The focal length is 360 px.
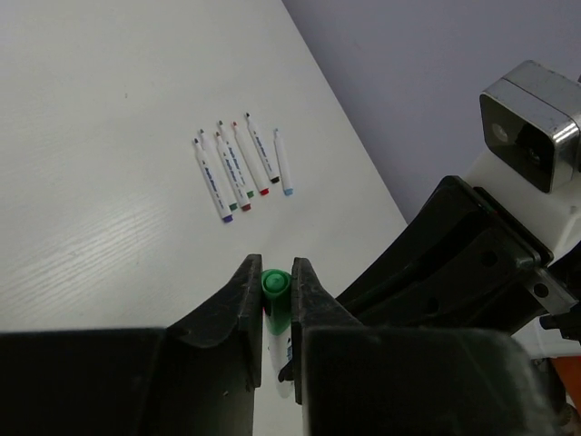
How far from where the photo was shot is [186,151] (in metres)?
0.43

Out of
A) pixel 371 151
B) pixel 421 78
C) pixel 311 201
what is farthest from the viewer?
pixel 371 151

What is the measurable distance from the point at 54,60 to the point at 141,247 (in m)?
0.20

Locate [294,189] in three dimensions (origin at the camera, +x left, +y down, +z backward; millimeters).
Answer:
(-2, -52, -550)

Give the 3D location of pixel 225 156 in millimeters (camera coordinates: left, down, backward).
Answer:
(88, -87, -464)

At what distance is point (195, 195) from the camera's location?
16.46 inches

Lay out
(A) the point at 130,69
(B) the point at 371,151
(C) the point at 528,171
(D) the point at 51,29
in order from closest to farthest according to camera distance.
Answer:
1. (C) the point at 528,171
2. (D) the point at 51,29
3. (A) the point at 130,69
4. (B) the point at 371,151

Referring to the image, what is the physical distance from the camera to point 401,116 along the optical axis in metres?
0.74

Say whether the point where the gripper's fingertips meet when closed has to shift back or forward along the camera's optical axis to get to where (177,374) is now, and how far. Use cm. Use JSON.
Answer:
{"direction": "back", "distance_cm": 10.7}

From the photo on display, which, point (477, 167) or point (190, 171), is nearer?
point (477, 167)

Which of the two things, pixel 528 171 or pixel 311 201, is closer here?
pixel 528 171

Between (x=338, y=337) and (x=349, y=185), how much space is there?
648 mm

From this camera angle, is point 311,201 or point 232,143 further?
point 311,201

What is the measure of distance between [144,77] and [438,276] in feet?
1.33

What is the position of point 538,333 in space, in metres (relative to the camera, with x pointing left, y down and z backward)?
(-0.324, 0.146, -0.463)

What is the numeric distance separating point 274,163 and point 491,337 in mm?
513

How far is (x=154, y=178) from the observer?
15.26 inches

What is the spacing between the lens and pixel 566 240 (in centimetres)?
15.2

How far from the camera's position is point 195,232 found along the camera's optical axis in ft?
1.32

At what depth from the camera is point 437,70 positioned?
2.202 feet

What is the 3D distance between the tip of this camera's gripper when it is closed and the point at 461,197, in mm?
92

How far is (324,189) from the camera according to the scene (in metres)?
0.61

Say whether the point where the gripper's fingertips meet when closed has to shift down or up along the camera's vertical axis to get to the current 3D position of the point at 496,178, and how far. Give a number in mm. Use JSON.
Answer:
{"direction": "up", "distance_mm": 38}

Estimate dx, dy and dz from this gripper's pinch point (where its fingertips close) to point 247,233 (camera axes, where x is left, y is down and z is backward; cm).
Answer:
(5.3, -0.2, -30.6)

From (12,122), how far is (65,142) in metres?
0.04

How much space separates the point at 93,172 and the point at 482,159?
0.33 m

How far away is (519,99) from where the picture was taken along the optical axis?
13.5 centimetres
